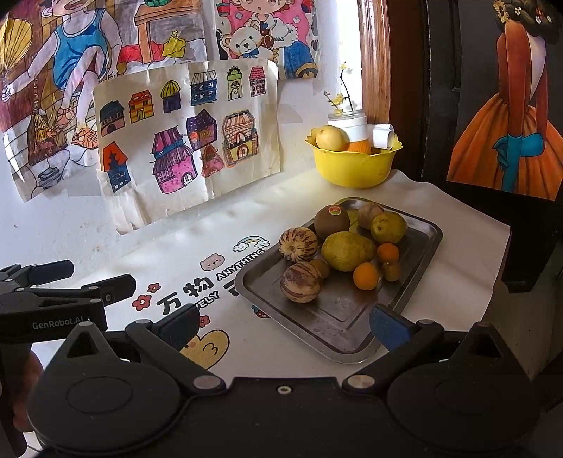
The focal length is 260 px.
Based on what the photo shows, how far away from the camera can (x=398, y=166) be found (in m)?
0.665

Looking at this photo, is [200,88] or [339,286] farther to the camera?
[200,88]

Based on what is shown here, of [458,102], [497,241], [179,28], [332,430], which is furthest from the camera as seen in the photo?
[458,102]

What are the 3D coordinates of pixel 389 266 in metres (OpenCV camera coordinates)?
(0.137, 0.031, 0.324)

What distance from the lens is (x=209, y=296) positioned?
0.341m

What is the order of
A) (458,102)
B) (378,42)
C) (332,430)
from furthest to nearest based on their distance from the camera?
(458,102) → (378,42) → (332,430)

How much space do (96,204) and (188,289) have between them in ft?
0.715

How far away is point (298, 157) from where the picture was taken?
609 mm

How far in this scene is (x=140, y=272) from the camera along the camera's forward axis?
0.382m

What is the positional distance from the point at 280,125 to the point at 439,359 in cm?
55.3

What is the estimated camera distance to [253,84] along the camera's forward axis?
1.449ft

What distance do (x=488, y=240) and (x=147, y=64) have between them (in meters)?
0.659

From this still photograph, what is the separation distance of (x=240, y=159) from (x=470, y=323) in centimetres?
48.1

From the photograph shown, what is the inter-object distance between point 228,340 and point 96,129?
347mm

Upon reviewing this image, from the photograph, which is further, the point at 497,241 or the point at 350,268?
the point at 497,241

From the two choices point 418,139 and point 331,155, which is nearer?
point 331,155

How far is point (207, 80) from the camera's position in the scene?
38.2cm

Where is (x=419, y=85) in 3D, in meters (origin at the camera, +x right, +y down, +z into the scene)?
(0.386, -0.449, 0.583)

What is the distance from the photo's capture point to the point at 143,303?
1.084 ft

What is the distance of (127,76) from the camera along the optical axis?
282mm

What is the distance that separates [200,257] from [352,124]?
380 millimetres

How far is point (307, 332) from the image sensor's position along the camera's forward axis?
0.895 feet

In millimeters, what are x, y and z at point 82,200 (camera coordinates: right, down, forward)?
(-329, -68, 333)
